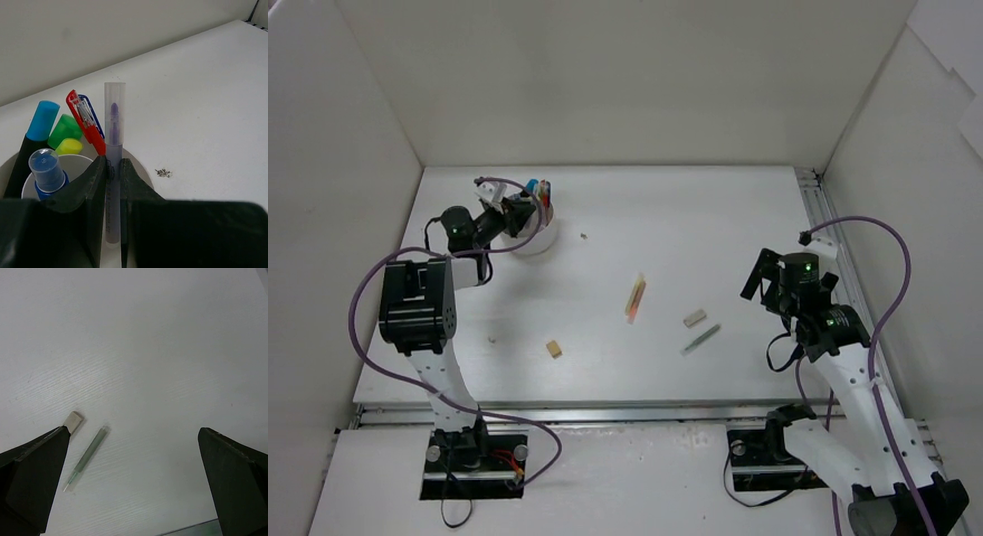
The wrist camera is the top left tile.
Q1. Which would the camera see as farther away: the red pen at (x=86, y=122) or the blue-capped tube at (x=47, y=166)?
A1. The red pen

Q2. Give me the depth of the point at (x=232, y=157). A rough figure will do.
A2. 34 cm

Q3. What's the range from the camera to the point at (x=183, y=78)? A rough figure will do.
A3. 47 cm

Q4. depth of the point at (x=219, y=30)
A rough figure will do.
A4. 65 cm

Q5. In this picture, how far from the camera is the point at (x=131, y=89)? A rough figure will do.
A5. 43 cm

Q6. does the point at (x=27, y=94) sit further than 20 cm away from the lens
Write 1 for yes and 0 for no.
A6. 1

